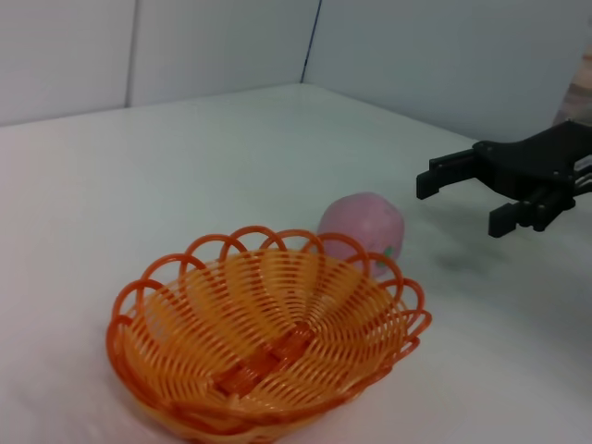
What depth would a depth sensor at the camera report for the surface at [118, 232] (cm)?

37.1 cm.

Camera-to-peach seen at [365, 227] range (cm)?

36.8 cm.

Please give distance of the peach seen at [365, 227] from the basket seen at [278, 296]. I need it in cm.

8.2 cm.

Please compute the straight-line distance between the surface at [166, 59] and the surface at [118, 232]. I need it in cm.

30.5 cm.

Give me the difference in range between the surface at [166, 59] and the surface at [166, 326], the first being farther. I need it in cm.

34.2 cm.

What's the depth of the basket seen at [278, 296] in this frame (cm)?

32.4 cm.

